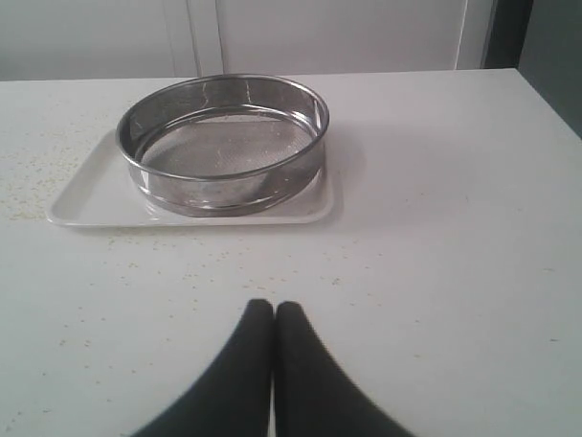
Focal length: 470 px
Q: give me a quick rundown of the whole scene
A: A round, shiny, shallow item with a raised rim sits on a pale rectangular tray, toward the back left of a white speckled table. The rest of the tabletop is mostly clear. A dark pointed shape, probably part of the gripper, pokes in from the bottom edge.
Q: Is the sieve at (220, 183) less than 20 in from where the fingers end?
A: Yes.
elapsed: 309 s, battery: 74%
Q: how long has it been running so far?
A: 309 s
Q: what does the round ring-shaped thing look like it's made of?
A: Shiny metal, probably steel
